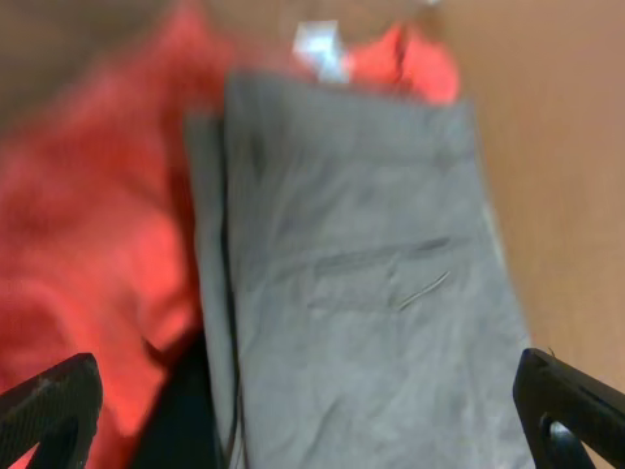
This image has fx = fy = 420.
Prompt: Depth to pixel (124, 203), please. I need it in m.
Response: The depth is 0.173 metres.

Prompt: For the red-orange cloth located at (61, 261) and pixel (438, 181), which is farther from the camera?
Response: Pixel (438, 181), I'd say.

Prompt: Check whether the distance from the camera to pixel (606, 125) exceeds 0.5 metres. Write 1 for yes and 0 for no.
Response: 0

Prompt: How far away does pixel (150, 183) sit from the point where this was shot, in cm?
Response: Close to 18.3 centimetres.

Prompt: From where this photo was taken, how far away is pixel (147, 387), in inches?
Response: Close to 6.8 inches.

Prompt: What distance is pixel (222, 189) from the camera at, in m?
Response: Roughly 0.185 metres from the viewpoint.

